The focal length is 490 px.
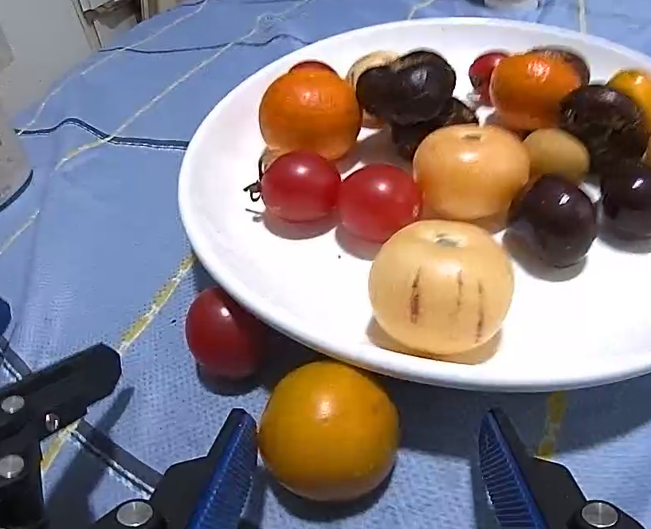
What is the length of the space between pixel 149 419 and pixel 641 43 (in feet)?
1.444

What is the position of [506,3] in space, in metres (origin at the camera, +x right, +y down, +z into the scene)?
(0.165, -0.252, 0.397)

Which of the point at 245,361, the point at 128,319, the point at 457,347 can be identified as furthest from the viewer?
the point at 128,319

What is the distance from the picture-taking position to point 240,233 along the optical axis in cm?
18.7

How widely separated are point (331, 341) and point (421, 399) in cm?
4.3

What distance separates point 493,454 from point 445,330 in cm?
3.4

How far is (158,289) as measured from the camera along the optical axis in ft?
0.675

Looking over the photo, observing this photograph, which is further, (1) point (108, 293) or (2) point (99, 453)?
(1) point (108, 293)

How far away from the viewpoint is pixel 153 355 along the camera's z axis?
18.0 cm

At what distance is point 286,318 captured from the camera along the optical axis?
130 mm

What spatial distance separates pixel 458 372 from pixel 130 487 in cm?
11.2

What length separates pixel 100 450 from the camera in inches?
6.00

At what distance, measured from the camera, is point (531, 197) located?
158mm

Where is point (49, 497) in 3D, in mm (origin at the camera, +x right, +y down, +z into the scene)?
(-101, 80, 141)

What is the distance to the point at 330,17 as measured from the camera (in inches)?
17.30

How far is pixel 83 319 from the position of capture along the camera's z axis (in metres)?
0.201

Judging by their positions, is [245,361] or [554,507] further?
[245,361]

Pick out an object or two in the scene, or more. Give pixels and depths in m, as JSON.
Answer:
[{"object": "red tomato", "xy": [222, 331], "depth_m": 0.150}, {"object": "round orange-yellow fruit", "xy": [328, 441], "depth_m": 0.110}]
